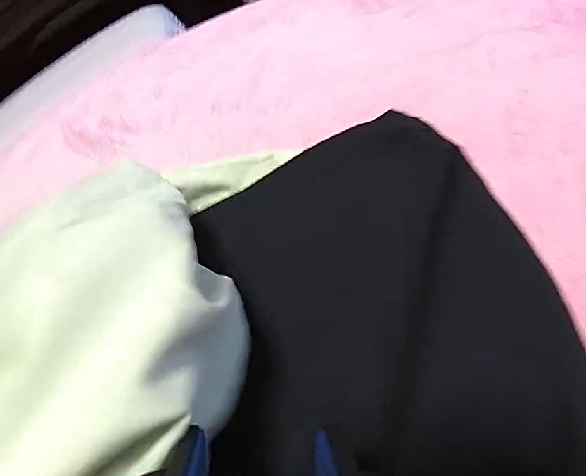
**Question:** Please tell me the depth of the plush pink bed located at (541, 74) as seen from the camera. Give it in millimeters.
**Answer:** 282 mm

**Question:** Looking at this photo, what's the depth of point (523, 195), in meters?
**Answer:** 0.222 m

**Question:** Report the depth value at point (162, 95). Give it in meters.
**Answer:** 0.399 m

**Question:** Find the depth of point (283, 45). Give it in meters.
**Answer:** 0.388 m

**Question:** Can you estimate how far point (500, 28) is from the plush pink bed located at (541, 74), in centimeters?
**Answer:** 7.5 cm

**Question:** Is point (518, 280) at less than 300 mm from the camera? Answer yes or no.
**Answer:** yes

